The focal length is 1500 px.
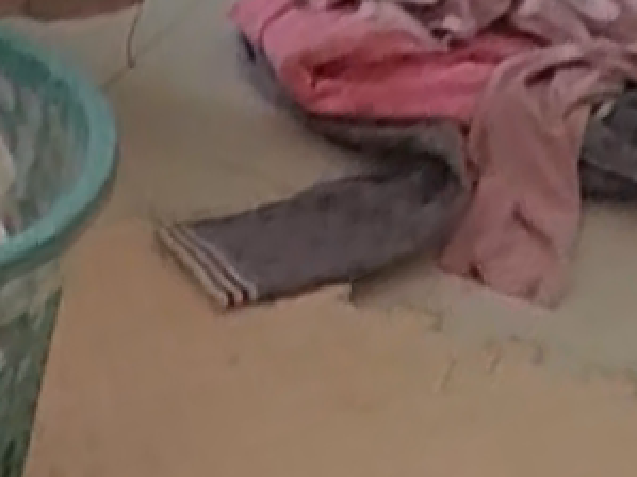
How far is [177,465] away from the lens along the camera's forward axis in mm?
835

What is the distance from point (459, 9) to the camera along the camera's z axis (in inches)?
50.88

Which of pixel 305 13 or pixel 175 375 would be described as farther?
pixel 305 13

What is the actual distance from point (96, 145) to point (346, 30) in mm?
633

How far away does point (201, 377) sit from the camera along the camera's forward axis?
0.903m

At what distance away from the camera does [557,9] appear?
1.315 metres

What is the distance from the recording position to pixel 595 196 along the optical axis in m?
1.185

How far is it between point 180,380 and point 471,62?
0.477m

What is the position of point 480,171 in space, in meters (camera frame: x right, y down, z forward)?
(0.122, -0.051, 1.173)

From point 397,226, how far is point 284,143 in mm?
132

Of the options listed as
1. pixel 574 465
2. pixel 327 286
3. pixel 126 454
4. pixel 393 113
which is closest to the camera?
pixel 126 454

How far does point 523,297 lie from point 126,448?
37.0cm

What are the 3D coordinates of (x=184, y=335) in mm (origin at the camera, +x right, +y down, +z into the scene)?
(-83, 60, 929)

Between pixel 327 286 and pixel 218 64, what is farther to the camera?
pixel 218 64

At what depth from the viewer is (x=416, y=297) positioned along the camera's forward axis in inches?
40.76

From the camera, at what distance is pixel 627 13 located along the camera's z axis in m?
1.334

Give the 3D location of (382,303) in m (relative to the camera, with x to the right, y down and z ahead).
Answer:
(0.042, 0.044, 1.020)

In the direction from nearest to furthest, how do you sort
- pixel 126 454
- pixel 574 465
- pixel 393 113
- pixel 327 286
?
1. pixel 126 454
2. pixel 574 465
3. pixel 327 286
4. pixel 393 113

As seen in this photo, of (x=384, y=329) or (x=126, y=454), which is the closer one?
(x=126, y=454)

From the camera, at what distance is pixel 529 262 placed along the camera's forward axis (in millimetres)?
1120

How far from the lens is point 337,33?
49.29 inches

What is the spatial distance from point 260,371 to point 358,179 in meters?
0.271

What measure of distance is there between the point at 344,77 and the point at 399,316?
0.277 m
